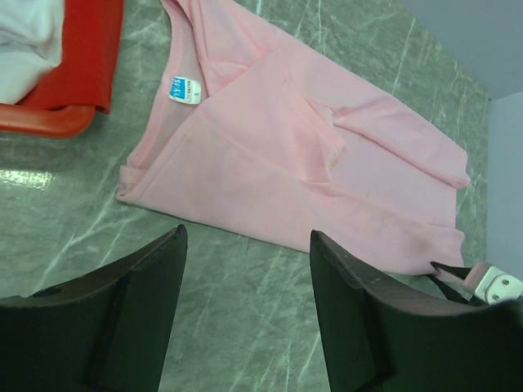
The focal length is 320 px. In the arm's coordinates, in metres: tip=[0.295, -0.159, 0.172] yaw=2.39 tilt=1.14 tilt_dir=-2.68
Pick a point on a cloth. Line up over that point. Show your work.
Cloth: at (80, 81)
Going straight down, the gripper lands at: (143, 237)
Error right in the picture ~ -0.066 m
Error up in the picture ~ 0.089 m
Picture right, in the arm's axes = (cos(yaw), sin(yaw)) = (cos(2.39), sin(2.39)) = (-0.731, 0.683)
Picture up, in the arm's axes = (-sin(yaw), cos(yaw)) = (-0.683, -0.731)
Move = error right * picture right + error up * picture up = -0.066 * (-0.731, 0.683) + 0.089 * (-0.683, -0.731) = (-0.013, -0.110) m
Target = tip + move = (0.295, -0.159) + (-0.013, -0.110) = (0.282, -0.269) m
Length of the move = sqrt((-0.013)**2 + (-0.110)**2) = 0.111 m
Lined up before moving (within 0.02 m)? 0.111 >= 0.02, so no
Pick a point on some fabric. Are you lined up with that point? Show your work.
Fabric: at (292, 147)
Going straight down, the gripper lands at: (143, 237)
Error right in the picture ~ 0.164 m
Error up in the picture ~ 0.109 m
Picture right, in the arm's axes = (cos(yaw), sin(yaw)) = (cos(2.39), sin(2.39)) = (-0.731, 0.683)
Picture up, in the arm's axes = (-sin(yaw), cos(yaw)) = (-0.683, -0.731)
Move = error right * picture right + error up * picture up = 0.164 * (-0.731, 0.683) + 0.109 * (-0.683, -0.731) = (-0.194, 0.032) m
Target = tip + move = (0.295, -0.159) + (-0.194, 0.032) = (0.101, -0.127) m
Length of the move = sqrt((-0.194)**2 + 0.032**2) = 0.197 m
Lined up (within 0.02 m)? 0.197 >= 0.02, so no
